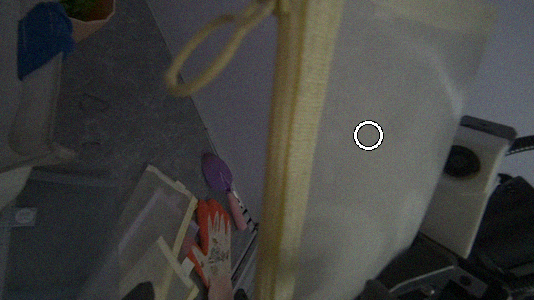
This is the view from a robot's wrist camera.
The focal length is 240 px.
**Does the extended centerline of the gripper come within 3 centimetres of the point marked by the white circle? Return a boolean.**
false

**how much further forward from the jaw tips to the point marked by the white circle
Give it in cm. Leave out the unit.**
1.4

